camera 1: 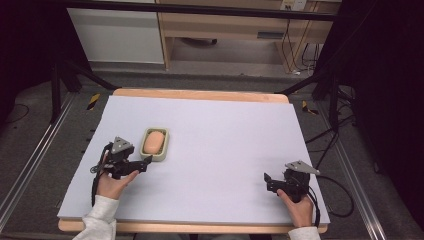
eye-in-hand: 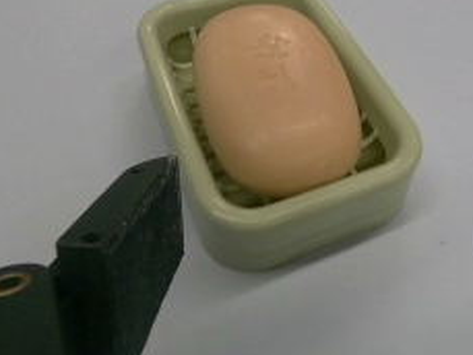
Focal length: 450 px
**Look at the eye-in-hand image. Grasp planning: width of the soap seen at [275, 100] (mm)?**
56 millimetres.

